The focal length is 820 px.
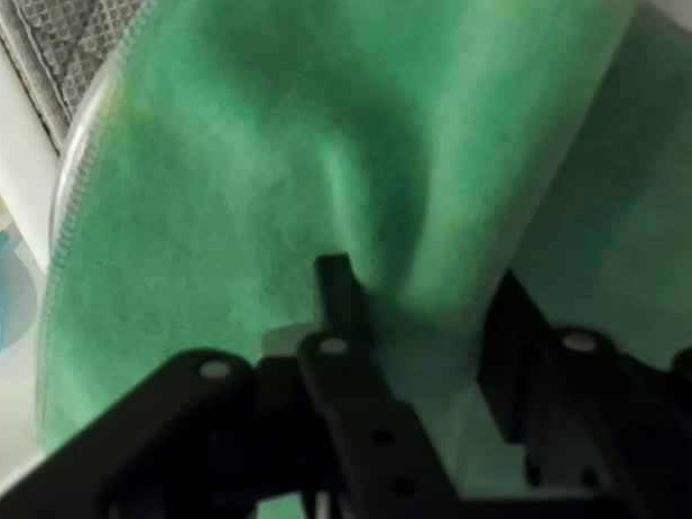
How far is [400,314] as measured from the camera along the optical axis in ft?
0.50

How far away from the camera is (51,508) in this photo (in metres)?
0.09

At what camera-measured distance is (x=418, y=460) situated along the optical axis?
0.315ft

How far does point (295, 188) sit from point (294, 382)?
0.04 meters

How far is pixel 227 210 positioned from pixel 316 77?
31 mm

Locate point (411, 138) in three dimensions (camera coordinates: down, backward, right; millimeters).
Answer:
(-22, -151, 12)

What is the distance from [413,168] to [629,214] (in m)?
0.05

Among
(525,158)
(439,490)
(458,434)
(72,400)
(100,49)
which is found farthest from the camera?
(100,49)

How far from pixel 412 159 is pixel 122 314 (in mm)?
71

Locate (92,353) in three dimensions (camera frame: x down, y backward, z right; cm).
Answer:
(2.1, -17.9, -5.6)

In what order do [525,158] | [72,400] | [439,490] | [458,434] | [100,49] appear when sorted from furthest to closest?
[100,49] > [72,400] > [458,434] > [525,158] > [439,490]

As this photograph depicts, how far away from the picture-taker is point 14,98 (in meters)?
0.30

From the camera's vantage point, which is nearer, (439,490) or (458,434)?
(439,490)

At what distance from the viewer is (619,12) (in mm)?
141

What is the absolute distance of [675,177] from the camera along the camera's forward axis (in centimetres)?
17.4

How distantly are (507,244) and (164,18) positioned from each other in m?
0.08

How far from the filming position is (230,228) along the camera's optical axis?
0.528ft

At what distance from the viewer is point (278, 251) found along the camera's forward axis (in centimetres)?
16.0

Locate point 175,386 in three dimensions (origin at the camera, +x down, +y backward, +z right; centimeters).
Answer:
(1.8, -11.4, -2.4)

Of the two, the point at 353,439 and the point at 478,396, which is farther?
the point at 478,396

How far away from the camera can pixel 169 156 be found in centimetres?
15.9

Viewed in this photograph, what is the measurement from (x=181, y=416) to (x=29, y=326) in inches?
18.51
